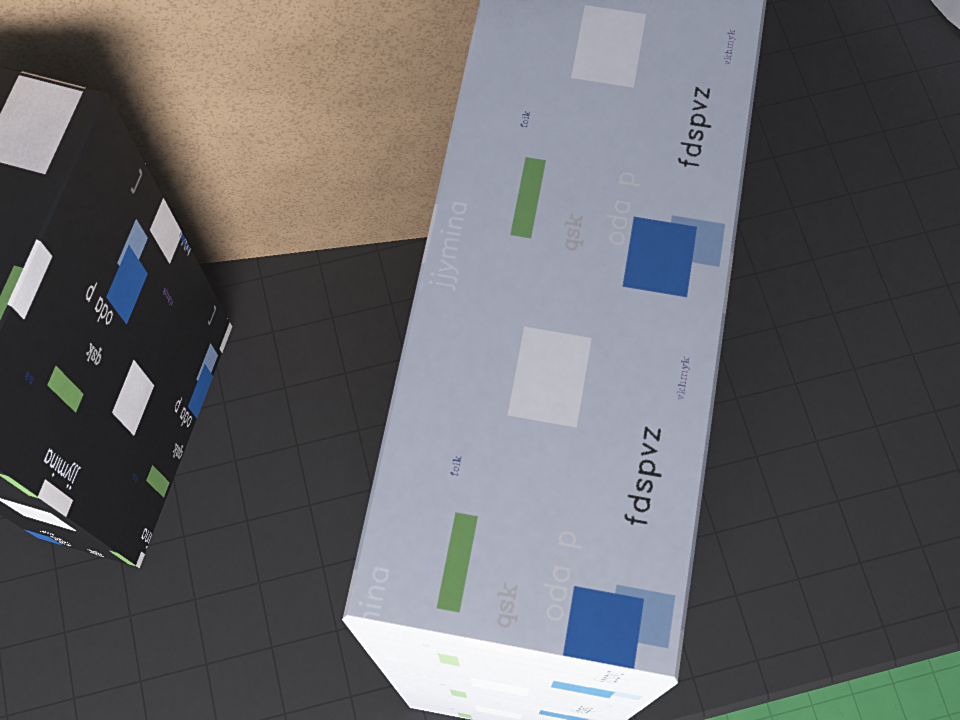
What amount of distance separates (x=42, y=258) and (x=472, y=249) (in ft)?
0.396

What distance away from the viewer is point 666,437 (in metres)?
0.252

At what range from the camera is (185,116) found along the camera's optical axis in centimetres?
39.6

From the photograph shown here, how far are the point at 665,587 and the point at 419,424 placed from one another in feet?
0.191

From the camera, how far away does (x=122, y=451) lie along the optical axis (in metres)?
0.408

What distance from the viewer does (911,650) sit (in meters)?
0.443

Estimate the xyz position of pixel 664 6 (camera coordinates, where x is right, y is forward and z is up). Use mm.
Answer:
(42, 287, 81)

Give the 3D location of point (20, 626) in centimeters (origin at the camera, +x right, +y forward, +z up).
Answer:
(-16.4, 44.9, -9.5)

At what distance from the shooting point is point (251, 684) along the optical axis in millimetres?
441

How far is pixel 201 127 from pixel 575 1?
0.161m

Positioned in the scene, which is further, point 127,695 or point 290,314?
point 290,314

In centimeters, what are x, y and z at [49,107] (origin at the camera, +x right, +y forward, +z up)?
(-11.2, 32.7, 6.6)

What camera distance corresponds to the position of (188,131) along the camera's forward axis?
405 millimetres

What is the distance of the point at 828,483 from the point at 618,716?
0.574 ft

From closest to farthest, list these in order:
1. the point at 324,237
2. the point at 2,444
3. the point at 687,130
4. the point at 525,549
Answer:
the point at 525,549 < the point at 687,130 < the point at 2,444 < the point at 324,237

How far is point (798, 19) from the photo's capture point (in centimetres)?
53.2

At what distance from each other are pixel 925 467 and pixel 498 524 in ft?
0.892

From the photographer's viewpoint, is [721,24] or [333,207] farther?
[333,207]

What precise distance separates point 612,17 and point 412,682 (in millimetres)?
181

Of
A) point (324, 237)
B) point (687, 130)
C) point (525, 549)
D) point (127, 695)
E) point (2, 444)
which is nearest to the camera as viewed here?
point (525, 549)

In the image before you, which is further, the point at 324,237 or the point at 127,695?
the point at 324,237

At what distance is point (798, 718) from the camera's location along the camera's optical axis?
134.9 centimetres

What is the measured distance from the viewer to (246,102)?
393mm
